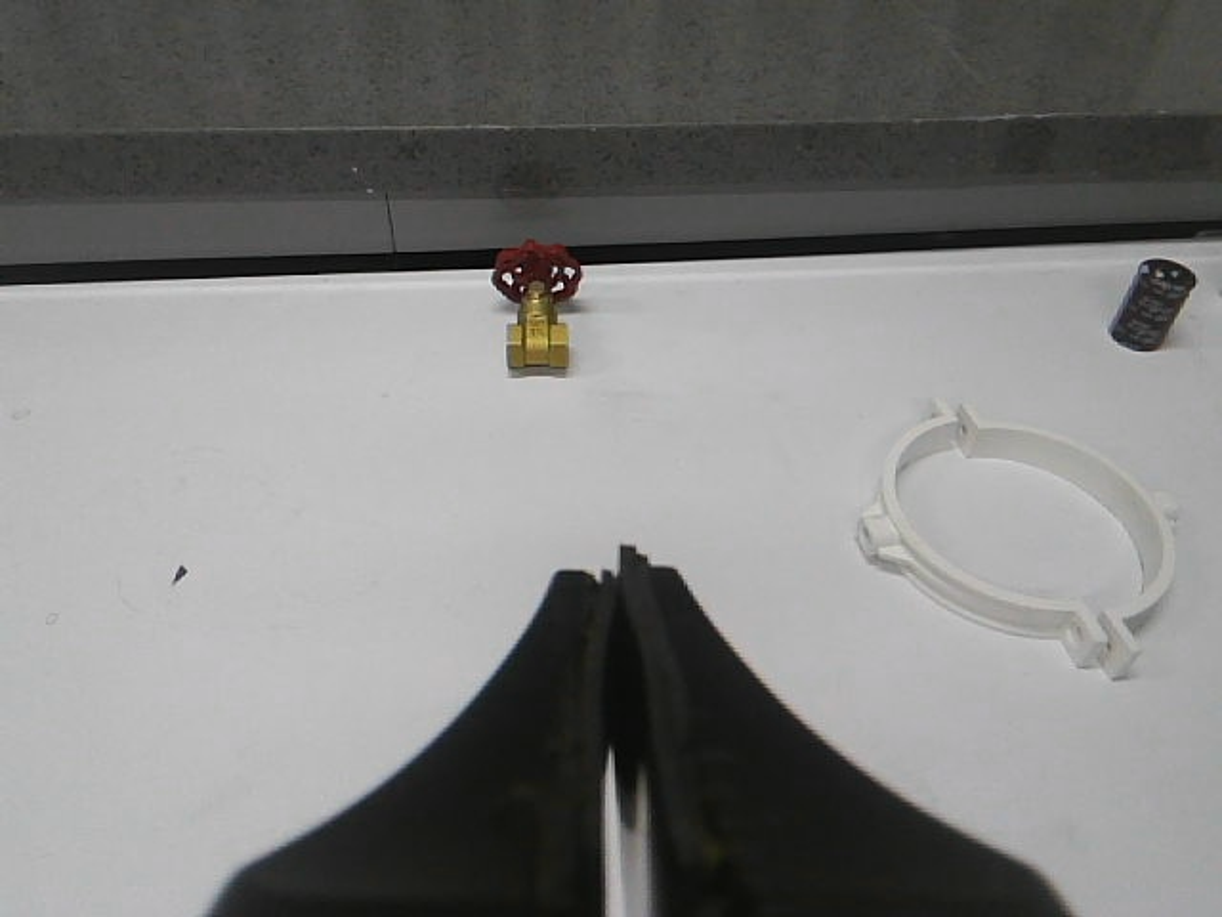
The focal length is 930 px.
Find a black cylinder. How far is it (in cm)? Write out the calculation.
Position in the image: (1159, 287)
Edge pixels: (1130, 349), (1174, 262)
Size in the image = sqrt((1174 - 1130)^2 + (349 - 262)^2) = 97 px
Actual size ≈ 5.2 cm
Distance from the camera = focal length * actual size / size in the image = 930 * 5.2 / 97 = 49.9 cm
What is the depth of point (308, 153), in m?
0.530
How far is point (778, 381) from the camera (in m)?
0.526
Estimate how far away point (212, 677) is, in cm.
38.1
